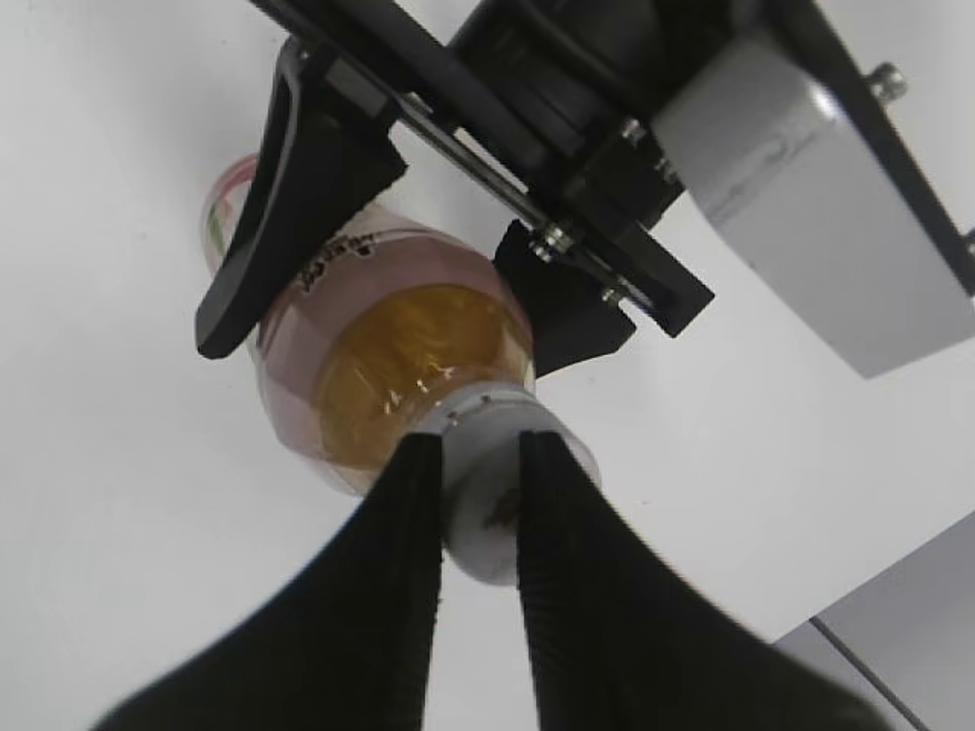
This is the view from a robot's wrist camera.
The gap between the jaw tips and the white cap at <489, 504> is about 0.3 inches.
